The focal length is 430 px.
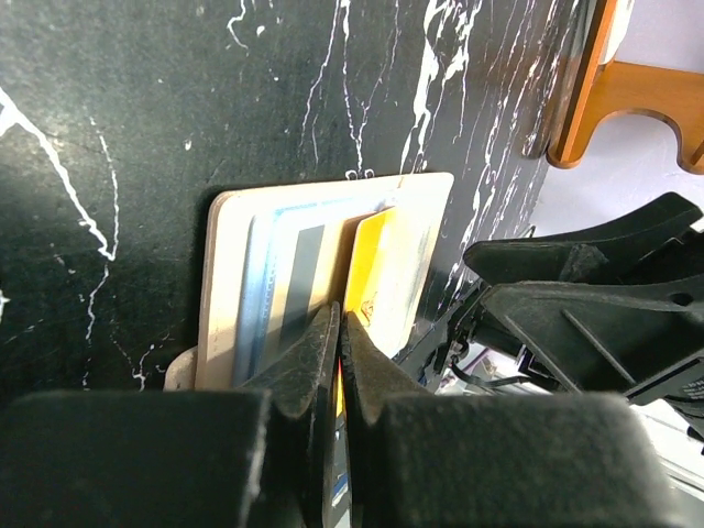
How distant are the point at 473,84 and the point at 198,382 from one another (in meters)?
0.19

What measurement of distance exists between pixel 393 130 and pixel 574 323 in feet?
0.40

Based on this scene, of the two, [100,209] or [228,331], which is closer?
[100,209]

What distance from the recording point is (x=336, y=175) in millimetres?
138

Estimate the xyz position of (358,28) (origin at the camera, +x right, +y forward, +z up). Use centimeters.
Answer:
(0.4, 11.9, 6.6)

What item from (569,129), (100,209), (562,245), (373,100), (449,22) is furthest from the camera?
(569,129)

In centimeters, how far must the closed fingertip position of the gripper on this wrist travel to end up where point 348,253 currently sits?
2.5

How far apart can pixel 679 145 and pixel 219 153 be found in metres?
0.60

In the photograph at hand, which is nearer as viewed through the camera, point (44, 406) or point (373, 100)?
point (44, 406)

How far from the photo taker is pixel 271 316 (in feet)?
0.41

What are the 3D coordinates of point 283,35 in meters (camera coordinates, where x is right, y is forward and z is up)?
(-0.014, 0.097, 0.052)

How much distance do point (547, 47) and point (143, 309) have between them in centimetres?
35.5

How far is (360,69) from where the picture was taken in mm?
127

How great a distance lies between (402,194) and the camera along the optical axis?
0.599 feet

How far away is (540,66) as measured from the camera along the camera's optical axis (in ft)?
1.09

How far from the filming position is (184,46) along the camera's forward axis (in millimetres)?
77

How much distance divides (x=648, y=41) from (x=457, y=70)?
0.52 metres

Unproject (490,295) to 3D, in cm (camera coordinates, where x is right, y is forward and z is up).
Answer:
(6.6, 19.5, -1.3)

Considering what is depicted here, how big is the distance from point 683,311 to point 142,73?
219 mm

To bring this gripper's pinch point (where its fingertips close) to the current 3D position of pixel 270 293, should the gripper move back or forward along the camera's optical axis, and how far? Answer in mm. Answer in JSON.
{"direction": "back", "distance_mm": 28}

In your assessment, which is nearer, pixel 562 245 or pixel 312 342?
pixel 312 342

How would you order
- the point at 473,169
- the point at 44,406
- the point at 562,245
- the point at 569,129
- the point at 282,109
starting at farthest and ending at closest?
the point at 569,129 > the point at 473,169 > the point at 562,245 > the point at 282,109 > the point at 44,406

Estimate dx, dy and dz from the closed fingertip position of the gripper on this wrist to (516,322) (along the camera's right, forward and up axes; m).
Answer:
(0.082, 0.051, -0.007)

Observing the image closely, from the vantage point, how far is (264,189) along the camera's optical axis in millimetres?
108

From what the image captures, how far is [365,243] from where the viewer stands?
0.15m

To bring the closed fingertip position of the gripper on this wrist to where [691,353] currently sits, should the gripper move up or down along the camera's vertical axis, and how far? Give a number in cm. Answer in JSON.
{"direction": "down", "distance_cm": 1.9}

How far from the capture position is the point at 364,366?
9.4 centimetres
